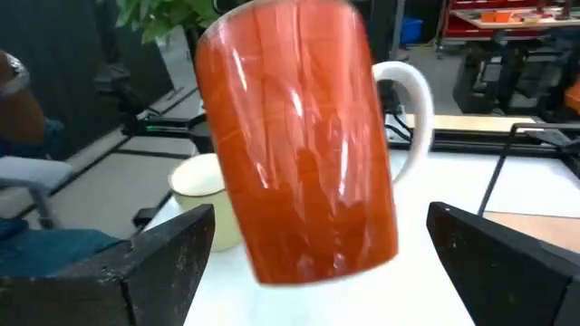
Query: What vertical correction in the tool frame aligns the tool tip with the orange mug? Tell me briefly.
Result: Offset is 5.1 cm up.
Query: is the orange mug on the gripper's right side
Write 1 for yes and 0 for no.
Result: 0
